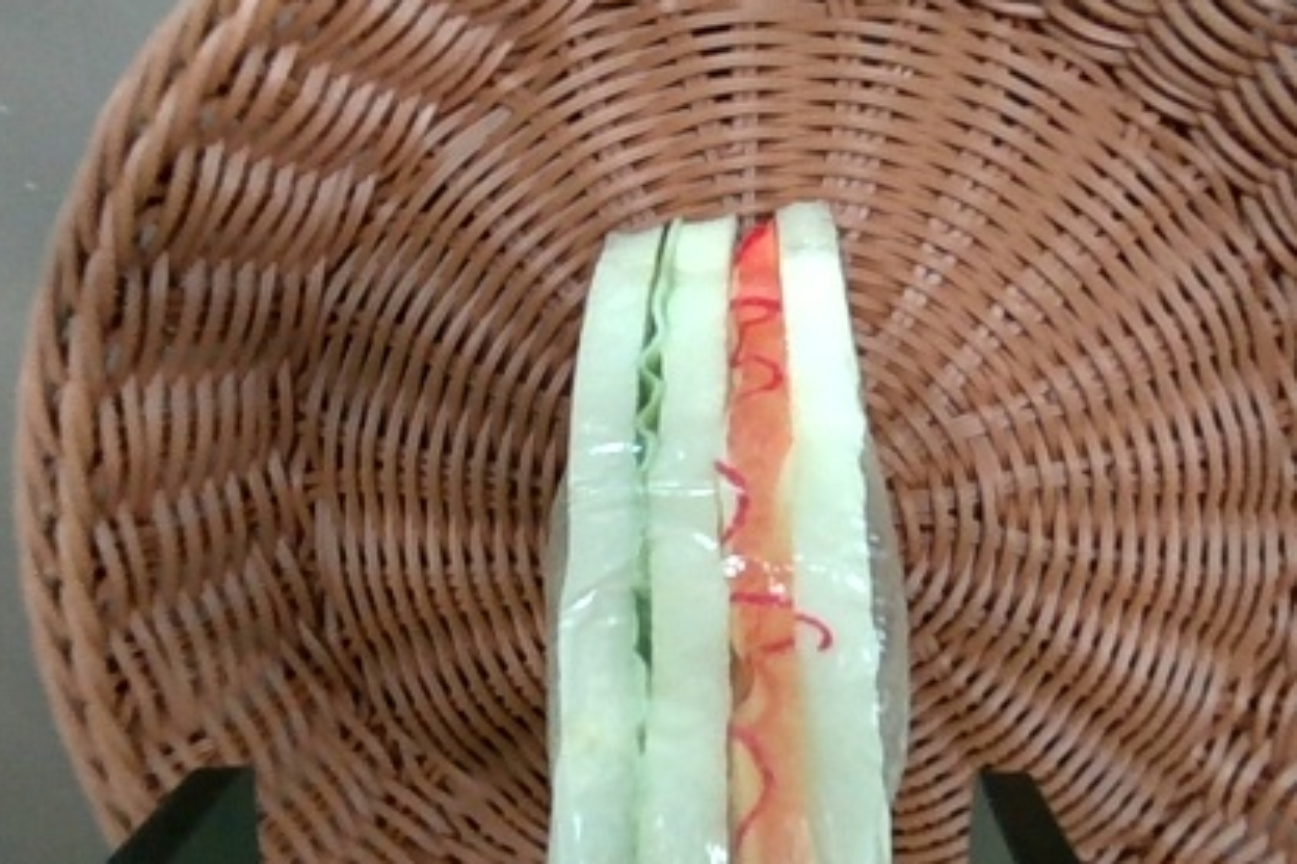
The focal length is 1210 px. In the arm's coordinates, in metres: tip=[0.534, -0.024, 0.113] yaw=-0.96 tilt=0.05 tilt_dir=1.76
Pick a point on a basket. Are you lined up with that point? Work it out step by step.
Basket: pixel (300, 388)
Spot straight below the gripper: (633, 747)
Error right in the image ~ -0.082 m
Error up in the image ~ 0.042 m
Image right, in the arm's axes = (cos(yaw), sin(yaw)) = (cos(-0.96), sin(-0.96)) = (0.574, -0.819)
Image up, in the arm's axes = (-sin(yaw), cos(yaw)) = (0.819, 0.574)
Move = error right * image right + error up * image up = -0.082 * (0.574, -0.819) + 0.042 * (0.819, 0.574) = (-0.013, 0.091) m
New position = tip + move = (0.534, -0.024) + (-0.013, 0.091) = (0.521, 0.067) m
Length of the move = sqrt((-0.013)**2 + 0.091**2) = 0.092 m
Lined up (within 0.02 m)? 0.092 >= 0.02, so no
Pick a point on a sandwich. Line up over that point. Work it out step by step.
Sandwich: pixel (721, 672)
Spot straight below the gripper: (633, 747)
Error right in the image ~ 0.013 m
Error up in the image ~ 0.009 m
Image right, in the arm's axes = (cos(yaw), sin(yaw)) = (cos(-0.96), sin(-0.96)) = (0.574, -0.819)
Image up, in the arm's axes = (-sin(yaw), cos(yaw)) = (0.819, 0.574)
Move = error right * image right + error up * image up = 0.013 * (0.574, -0.819) + 0.009 * (0.819, 0.574) = (0.015, -0.005) m
New position = tip + move = (0.534, -0.024) + (0.015, -0.005) = (0.549, -0.029) m
Length of the move = sqrt(0.015**2 + (-0.005)**2) = 0.016 m
Lined up before the move (within 0.02 m)? 0.016 < 0.02, so yes
